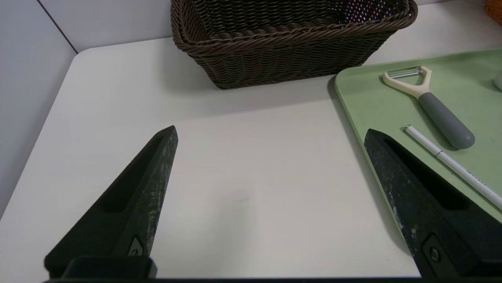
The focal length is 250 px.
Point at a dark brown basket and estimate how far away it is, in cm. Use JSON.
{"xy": [259, 41], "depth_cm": 28.0}
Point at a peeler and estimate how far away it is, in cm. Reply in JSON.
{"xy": [459, 136], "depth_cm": 28.4}
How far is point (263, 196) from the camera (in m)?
0.281
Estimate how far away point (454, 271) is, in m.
0.068
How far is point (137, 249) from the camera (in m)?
0.075
